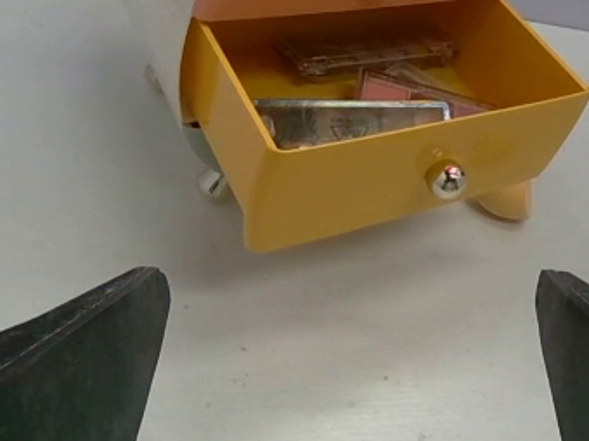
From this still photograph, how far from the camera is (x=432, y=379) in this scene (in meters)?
0.453

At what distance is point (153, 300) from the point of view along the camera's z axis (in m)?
0.150

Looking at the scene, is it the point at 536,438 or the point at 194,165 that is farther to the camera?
the point at 194,165

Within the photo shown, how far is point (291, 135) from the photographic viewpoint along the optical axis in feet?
1.337

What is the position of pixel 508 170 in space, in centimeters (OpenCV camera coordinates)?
(13.5, -3.2, 41.8)

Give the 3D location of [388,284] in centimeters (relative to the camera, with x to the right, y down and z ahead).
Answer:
(7.0, 4.7, 49.7)

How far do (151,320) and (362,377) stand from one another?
0.318 metres

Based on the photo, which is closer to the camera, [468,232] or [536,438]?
[536,438]

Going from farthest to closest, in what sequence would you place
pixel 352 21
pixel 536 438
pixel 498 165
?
pixel 352 21, pixel 536 438, pixel 498 165

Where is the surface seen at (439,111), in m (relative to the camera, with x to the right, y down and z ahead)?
(0.093, -0.070, 0.430)

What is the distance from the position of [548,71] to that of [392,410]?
24.2cm

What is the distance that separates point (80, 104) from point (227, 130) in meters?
0.233

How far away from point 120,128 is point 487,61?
0.934ft

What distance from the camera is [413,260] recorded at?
1.691ft

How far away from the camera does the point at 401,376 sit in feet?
1.481

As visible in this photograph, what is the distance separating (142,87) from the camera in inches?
22.76

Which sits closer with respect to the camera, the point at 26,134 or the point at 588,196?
the point at 26,134

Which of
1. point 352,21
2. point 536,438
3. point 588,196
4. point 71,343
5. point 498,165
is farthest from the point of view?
point 588,196

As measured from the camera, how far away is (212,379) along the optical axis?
0.429 metres

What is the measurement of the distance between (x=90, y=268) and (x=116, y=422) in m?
0.348

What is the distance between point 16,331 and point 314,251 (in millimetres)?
398

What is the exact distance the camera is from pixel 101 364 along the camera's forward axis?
0.122m

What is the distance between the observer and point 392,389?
444 mm
